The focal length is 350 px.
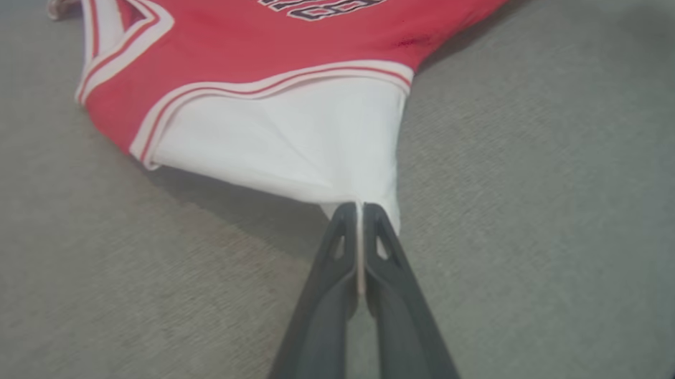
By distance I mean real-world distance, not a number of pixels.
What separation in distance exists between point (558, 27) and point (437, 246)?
0.778ft

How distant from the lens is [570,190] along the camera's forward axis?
204mm

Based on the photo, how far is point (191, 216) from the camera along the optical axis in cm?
18.0

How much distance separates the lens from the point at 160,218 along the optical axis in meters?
0.18

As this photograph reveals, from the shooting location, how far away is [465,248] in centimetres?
18.2

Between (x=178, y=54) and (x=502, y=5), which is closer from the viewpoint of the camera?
(x=178, y=54)

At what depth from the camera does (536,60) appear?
0.25 metres

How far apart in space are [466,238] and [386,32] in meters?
0.14

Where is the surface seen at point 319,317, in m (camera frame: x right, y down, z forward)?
(-0.003, 0.025, 0.070)

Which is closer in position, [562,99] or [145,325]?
[145,325]

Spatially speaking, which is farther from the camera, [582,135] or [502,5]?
[502,5]

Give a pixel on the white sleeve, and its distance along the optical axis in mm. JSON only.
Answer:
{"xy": [296, 144], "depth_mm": 151}

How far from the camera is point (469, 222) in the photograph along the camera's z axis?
0.19 metres

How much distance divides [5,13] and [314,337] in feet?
1.21

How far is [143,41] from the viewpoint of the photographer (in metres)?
0.22

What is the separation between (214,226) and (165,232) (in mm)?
23

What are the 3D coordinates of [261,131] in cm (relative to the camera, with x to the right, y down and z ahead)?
(-3.3, -2.6, 15.9)

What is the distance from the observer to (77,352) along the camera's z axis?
0.490 ft
